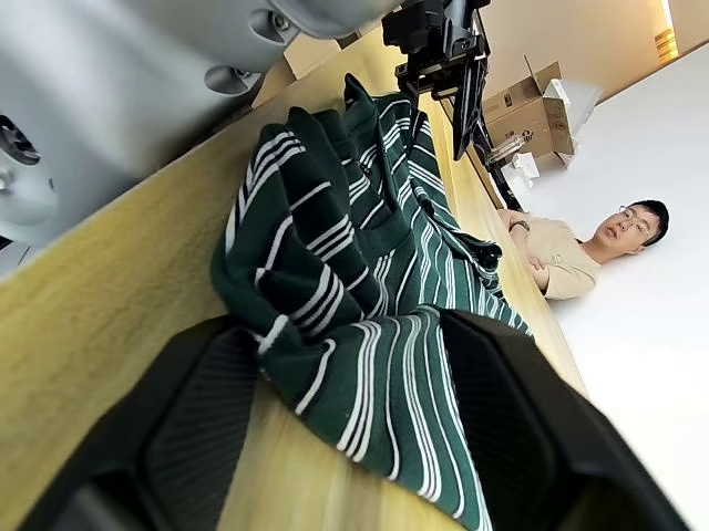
Comparing how far the spot at pixel 392,467 and the spot at pixel 306,374 are from the camera, the farther is the spot at pixel 392,467.
Comparing how far the spot at pixel 411,465 and the spot at pixel 42,272 are from the camera, the farther is the spot at pixel 411,465.
The photo places the spot at pixel 261,262 at a depth of 99 mm.
The spot at pixel 153,19 sits 98 mm from the camera.
From where the picture was taken, the spot at pixel 41,43 is about 94 mm away.
